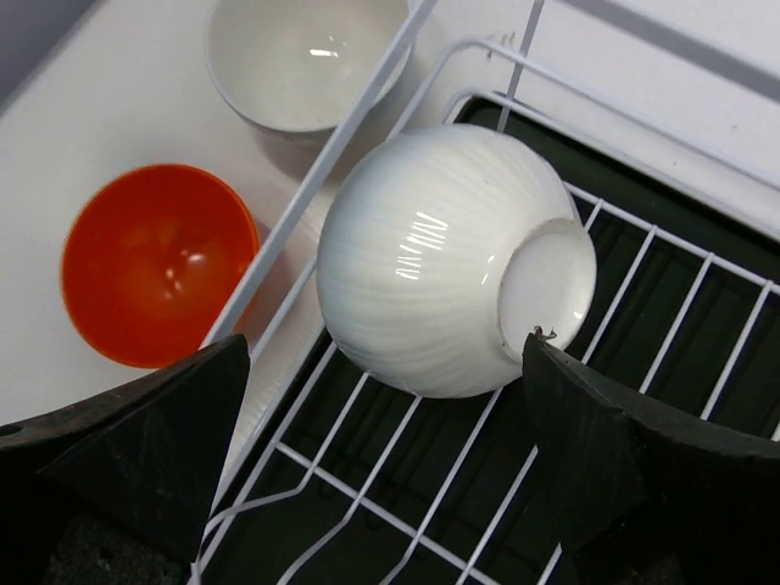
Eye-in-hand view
compared to the white bowl at x=456, y=250, the rack at x=711, y=262 is more to the right in this shot.
Pushing the white bowl at x=456, y=250 to the rack at x=711, y=262 moves it, in depth from the camera, farther
